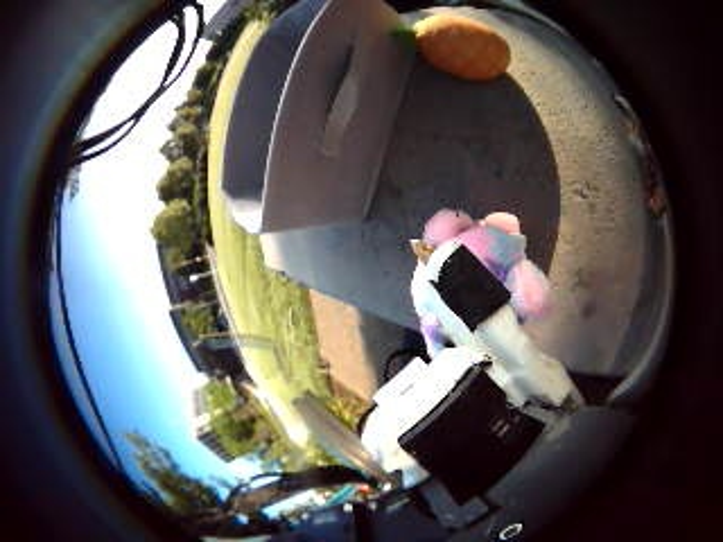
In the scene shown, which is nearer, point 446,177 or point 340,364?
point 446,177

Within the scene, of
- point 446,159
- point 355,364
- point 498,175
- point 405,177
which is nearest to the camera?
point 498,175

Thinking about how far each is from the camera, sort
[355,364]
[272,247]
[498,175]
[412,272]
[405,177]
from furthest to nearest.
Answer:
[355,364] → [272,247] → [412,272] → [405,177] → [498,175]

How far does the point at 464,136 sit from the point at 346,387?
6.962 feet

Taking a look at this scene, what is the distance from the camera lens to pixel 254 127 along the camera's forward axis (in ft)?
0.727

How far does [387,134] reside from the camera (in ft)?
0.634

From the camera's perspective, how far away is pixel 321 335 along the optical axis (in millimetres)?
1631

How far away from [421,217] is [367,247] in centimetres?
10.4

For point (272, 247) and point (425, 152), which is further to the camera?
point (272, 247)

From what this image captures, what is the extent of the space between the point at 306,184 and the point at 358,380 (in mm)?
1753

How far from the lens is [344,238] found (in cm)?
31.2

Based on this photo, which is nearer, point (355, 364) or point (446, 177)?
point (446, 177)

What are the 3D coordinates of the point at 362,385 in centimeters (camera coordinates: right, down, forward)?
(1.5, 111.9, 143.7)

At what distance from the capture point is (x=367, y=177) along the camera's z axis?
215 millimetres

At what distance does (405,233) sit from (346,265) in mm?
139

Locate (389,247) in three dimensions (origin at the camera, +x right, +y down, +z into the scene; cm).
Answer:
(4.3, -3.1, 25.7)

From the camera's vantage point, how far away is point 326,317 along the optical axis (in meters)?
1.466

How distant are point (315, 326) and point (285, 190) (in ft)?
5.574

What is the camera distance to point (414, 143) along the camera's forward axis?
18.3 centimetres

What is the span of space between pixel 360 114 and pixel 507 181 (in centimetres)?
17.3

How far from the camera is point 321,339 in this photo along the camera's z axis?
1657mm

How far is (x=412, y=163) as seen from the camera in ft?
0.639

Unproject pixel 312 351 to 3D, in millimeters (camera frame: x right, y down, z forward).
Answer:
(-569, 993, 1875)
